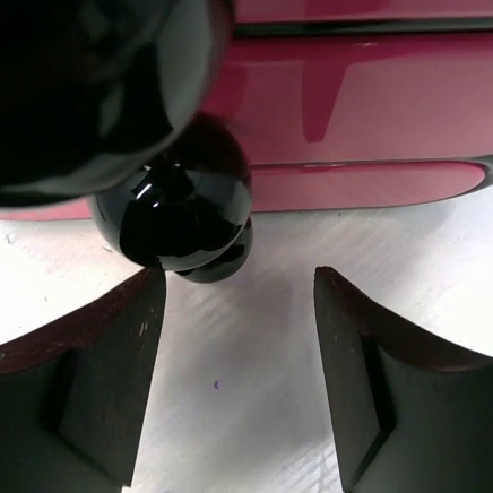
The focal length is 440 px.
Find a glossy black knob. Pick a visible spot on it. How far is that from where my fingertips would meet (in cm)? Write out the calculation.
Where the fingertips would meet: at (237, 276), depth ≈ 14.9 cm
Glossy black knob: at (178, 215), depth ≈ 8.2 cm
Ahead = object depth - fingertip depth = 8.2 - 14.9 = -6.7 cm
Right of the fingertips ≈ -0.8 cm
Down from the fingertips ≈ -1.9 cm
Total distance = √(ahead² + right² + down²) = √((-6.7)² + (-0.8)² + (-1.9)²) = 7.0 cm
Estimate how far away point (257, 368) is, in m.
0.16
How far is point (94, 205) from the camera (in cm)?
8.5
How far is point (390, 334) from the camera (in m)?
0.09
